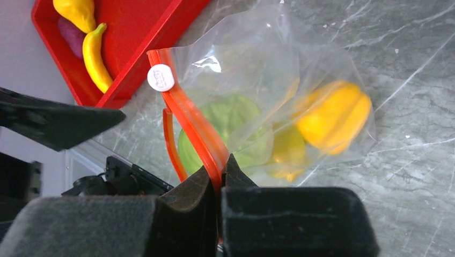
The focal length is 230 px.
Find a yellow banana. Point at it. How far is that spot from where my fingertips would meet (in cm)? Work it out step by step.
Where the fingertips would meet: at (222, 156), depth ≈ 14.9 cm
Yellow banana: at (98, 73), depth ≈ 50.2 cm
Ahead = object depth - fingertip depth = 50.2 - 14.9 = 35.3 cm
Right of the fingertips ≈ -28.3 cm
Down from the fingertips ≈ -13.6 cm
Straight-line distance = sqrt(ahead^2 + right^2 + down^2) = sqrt(35.3^2 + (-28.3)^2 + (-13.6)^2) = 47.2 cm
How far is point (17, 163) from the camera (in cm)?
20.0
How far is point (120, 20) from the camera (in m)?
0.486
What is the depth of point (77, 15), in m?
0.482
